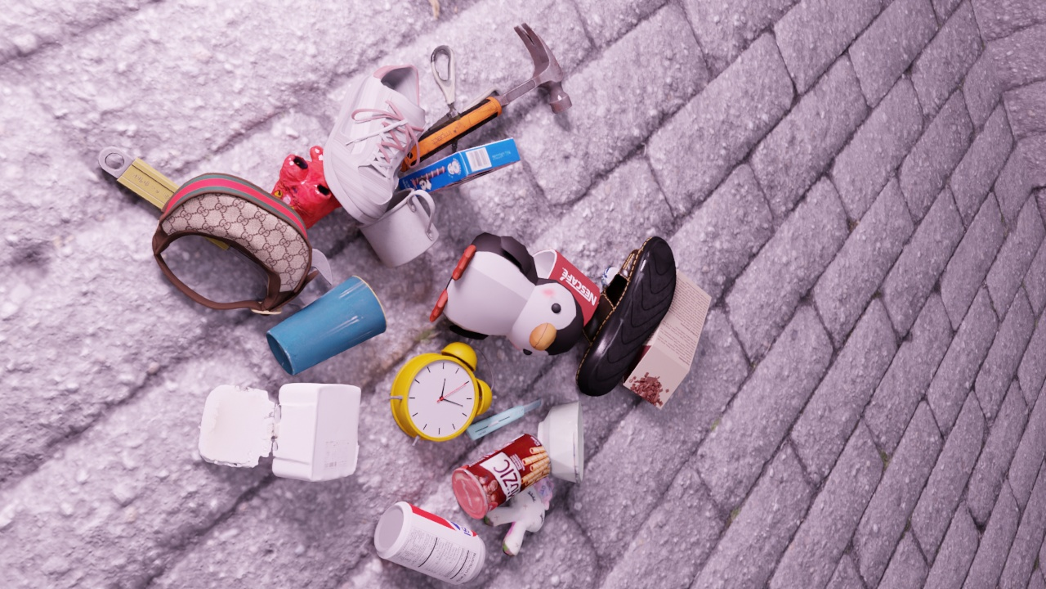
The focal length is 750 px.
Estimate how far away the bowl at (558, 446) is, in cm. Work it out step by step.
Opposite edges: (565, 403), (570, 481)
Physical size across the line of sight ≈ 11.3 cm
Size in pixels = √((570 - 565)² + (481 - 403)²) = 78 px
Distance = focal length × physical size / size in pixels = 750 × 11.3 / 78 = 108.7 cm
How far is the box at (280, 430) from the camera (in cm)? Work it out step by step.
Opposite edges: (200, 426), (358, 434)
Physical size across the line of sight ≈ 17.7 cm
Size in pixels = √((358 - 200)² + (434 - 426)²) = 158 px
Distance = focal length × physical size / size in pixels = 750 × 17.7 / 158 = 84.0 cm
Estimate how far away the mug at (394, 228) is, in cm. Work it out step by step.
Opposite edges: (371, 247), (434, 203)
Physical size across the line of sight ≈ 9.5 cm
Size in pixels = √((434 - 371)² + (247 - 203)²) = 77 px
Distance = focal length × physical size / size in pixels = 750 × 9.5 / 77 = 92.5 cm
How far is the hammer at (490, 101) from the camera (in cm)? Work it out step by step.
Opposite edges: (399, 166), (570, 100)
Physical size across the line of sight ≈ 25.2 cm
Size in pixels = √((570 - 399)² + (166 - 100)²) = 183 px
Distance = focal length × physical size / size in pixels = 750 × 25.2 / 183 = 103.3 cm
